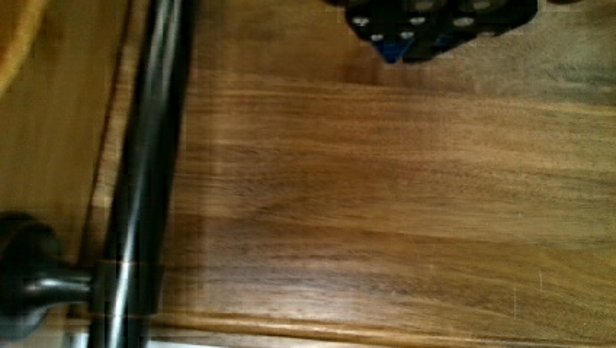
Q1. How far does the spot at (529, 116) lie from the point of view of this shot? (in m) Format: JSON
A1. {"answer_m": 0.266}

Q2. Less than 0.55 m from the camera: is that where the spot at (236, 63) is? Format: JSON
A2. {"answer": true}

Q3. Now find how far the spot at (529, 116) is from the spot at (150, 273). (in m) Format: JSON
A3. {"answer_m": 0.223}

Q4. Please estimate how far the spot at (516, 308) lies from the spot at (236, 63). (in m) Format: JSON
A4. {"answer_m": 0.208}

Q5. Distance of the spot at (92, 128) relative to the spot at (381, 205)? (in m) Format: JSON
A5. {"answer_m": 0.159}

